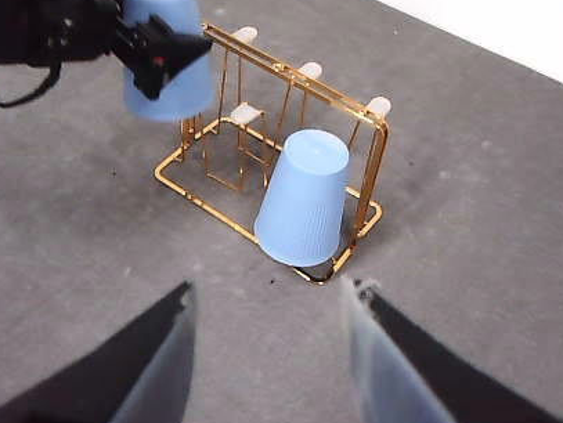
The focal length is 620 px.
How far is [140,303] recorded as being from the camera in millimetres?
575

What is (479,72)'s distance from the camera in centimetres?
85.1

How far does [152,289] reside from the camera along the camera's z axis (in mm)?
585

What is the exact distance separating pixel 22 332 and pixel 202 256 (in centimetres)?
17.1

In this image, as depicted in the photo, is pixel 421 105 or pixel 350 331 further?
pixel 421 105

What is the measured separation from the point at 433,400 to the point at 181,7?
16.53 inches

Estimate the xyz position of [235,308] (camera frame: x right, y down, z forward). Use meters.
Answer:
(-0.042, 0.090, 0.582)

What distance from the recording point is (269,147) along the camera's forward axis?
0.72 m

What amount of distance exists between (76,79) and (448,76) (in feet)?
1.59

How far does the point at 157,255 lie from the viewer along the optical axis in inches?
23.99

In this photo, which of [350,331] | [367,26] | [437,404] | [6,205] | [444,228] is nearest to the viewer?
[437,404]

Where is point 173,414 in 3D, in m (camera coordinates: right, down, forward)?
(-0.019, 0.035, 0.111)

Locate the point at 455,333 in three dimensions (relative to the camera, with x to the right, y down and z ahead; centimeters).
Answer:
(16.3, 11.4, 59.1)

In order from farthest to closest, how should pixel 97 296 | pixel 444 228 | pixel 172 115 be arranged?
1. pixel 444 228
2. pixel 97 296
3. pixel 172 115

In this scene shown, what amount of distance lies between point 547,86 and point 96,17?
25.56 inches

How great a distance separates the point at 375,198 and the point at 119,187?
0.28 m

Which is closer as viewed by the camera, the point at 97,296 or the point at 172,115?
the point at 172,115

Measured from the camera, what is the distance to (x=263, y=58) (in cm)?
56.9

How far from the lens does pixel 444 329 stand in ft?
1.94

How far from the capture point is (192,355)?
0.13m

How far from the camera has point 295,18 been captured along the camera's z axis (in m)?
0.88

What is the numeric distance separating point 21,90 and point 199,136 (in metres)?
0.22

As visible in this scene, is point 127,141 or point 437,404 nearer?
point 437,404
